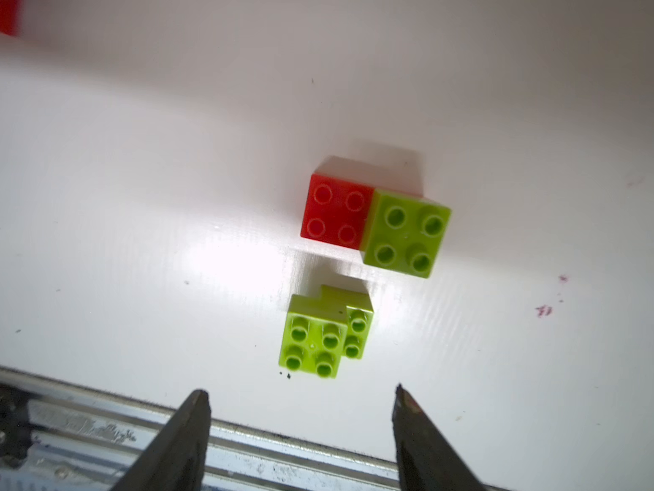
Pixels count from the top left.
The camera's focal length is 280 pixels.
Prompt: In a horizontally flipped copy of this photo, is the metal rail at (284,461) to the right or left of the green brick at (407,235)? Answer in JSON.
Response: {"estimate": "right"}

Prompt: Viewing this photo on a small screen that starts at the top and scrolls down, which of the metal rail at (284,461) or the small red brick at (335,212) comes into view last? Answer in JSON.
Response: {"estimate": "the metal rail"}

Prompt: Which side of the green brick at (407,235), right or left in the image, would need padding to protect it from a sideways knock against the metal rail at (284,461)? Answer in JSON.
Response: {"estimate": "left"}

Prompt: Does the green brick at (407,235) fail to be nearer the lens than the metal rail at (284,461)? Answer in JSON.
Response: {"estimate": "no"}

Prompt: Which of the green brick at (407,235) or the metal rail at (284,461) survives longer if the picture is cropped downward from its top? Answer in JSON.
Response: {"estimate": "the metal rail"}

